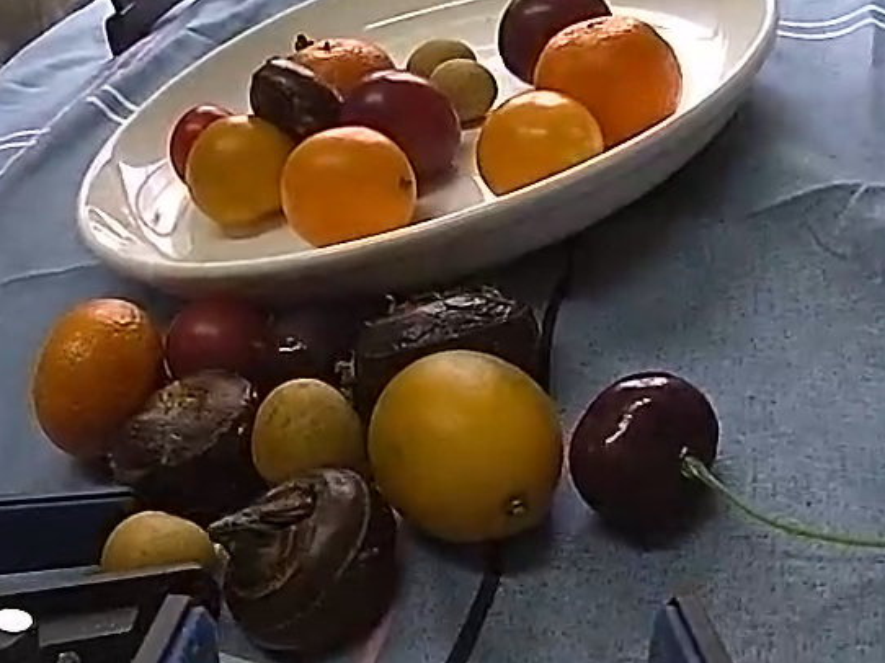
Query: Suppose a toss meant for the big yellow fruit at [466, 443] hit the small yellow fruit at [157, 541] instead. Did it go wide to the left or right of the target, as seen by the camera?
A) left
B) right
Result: A)
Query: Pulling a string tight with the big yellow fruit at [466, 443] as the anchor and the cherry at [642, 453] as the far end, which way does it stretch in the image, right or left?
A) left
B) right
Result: B)
